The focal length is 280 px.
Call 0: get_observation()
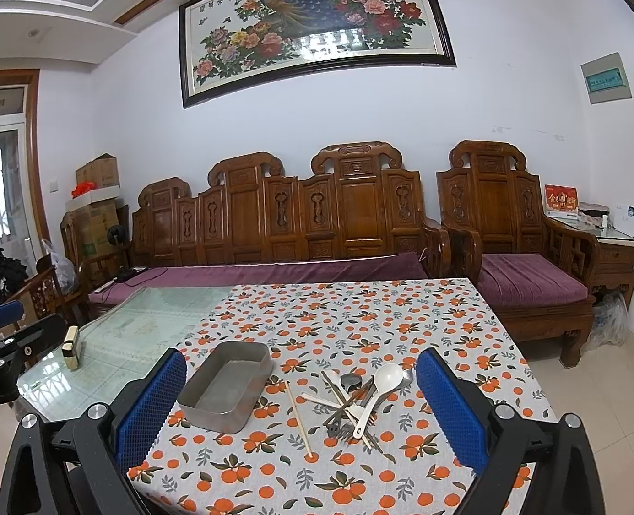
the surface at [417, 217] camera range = 59 inches
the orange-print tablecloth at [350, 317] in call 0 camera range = 29 inches
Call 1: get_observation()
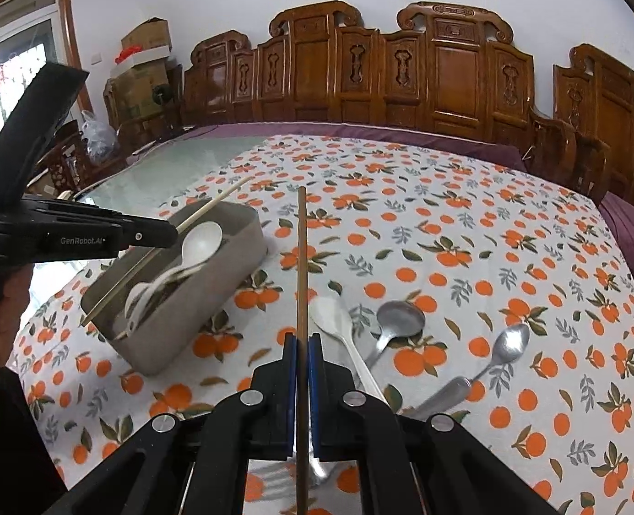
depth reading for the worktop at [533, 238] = 12 inches
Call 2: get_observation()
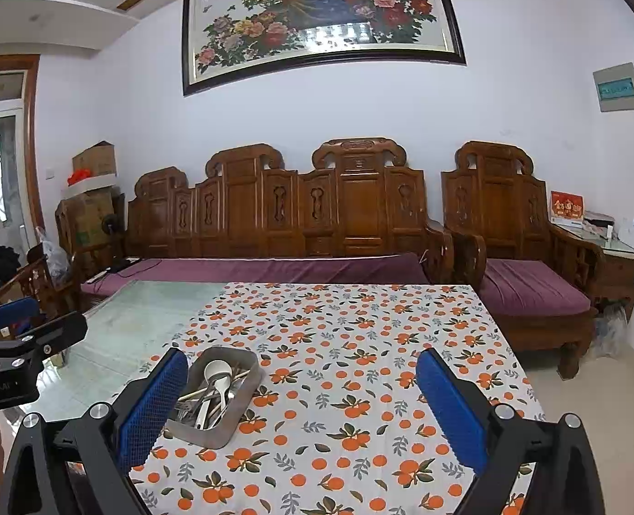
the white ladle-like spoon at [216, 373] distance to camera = 20 inches
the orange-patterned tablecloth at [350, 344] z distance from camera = 24 inches
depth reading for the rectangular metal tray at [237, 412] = 16 inches
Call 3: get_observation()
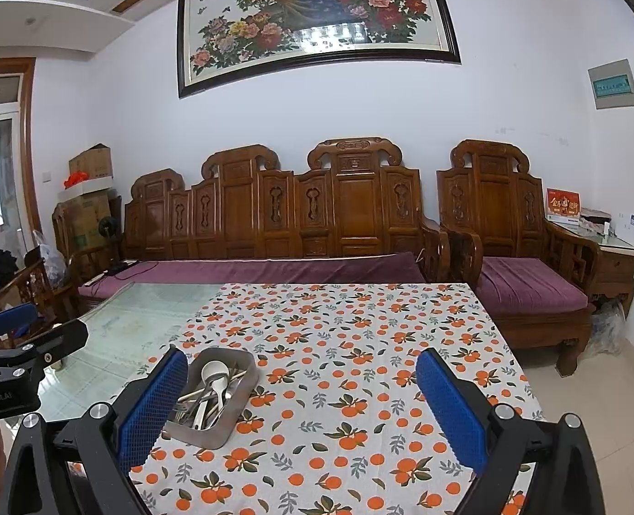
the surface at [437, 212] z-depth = 59 inches
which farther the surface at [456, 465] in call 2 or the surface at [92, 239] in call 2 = the surface at [92, 239] in call 2
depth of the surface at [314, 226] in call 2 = 62 inches
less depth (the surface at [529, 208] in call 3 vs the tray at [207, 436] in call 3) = the tray at [207, 436] in call 3
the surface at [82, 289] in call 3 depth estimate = 53 inches
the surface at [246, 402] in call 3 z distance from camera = 18 inches
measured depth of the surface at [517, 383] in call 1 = 7 inches
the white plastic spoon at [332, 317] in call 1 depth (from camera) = 10 inches
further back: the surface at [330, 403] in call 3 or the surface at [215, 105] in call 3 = the surface at [215, 105] in call 3
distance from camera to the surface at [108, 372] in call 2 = 20 inches
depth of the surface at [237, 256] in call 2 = 66 inches
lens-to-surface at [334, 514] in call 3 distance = 10 inches
